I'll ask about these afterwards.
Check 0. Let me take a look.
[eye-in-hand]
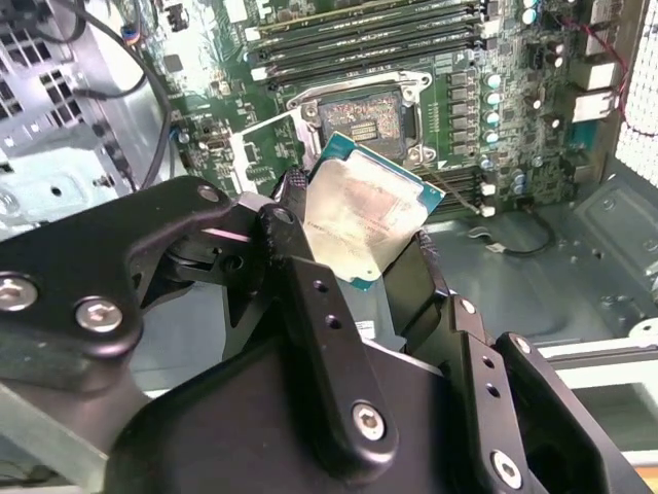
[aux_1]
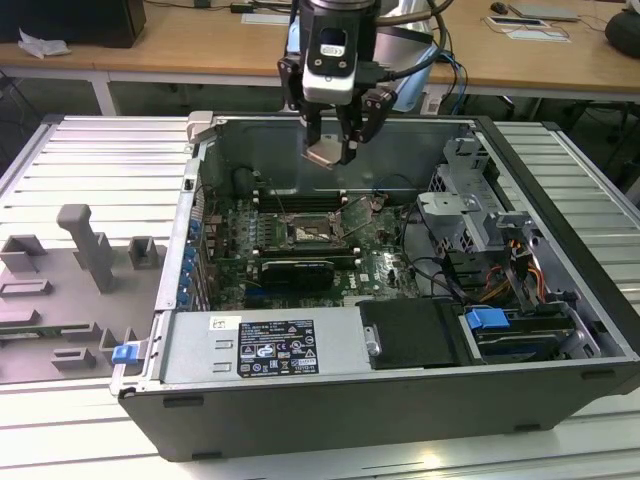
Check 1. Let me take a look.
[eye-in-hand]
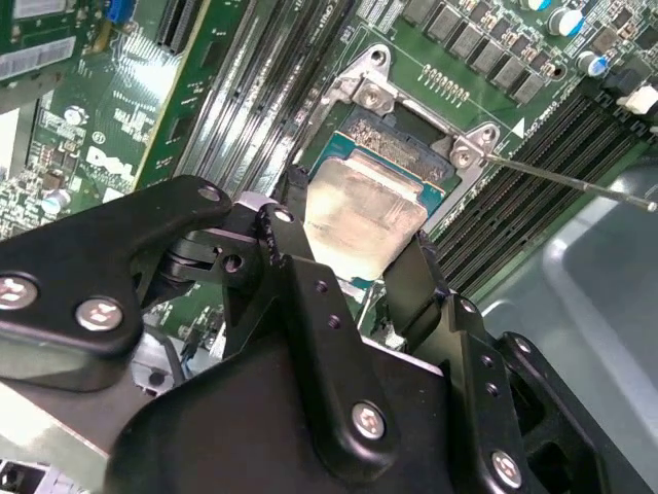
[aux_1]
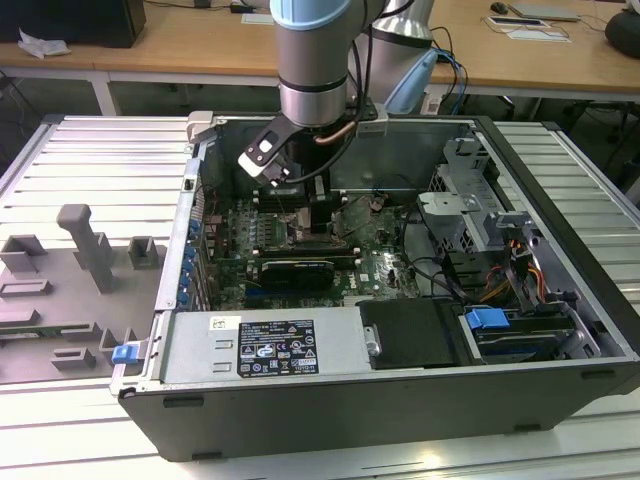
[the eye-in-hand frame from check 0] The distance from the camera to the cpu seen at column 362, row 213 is 14.1 cm.
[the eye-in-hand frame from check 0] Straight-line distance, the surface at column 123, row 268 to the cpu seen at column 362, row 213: 8.7 cm.
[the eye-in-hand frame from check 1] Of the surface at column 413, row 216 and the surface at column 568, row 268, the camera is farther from the surface at column 568, row 268.
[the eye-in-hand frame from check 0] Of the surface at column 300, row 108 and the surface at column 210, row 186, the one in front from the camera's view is the surface at column 210, row 186.
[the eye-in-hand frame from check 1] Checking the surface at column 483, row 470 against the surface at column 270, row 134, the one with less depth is the surface at column 483, row 470.
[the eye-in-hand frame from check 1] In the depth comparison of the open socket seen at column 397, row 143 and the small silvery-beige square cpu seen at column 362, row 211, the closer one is the small silvery-beige square cpu.
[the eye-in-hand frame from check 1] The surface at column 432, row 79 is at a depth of 15.6 cm.
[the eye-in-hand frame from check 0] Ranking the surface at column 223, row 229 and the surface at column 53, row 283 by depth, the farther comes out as the surface at column 223, row 229.
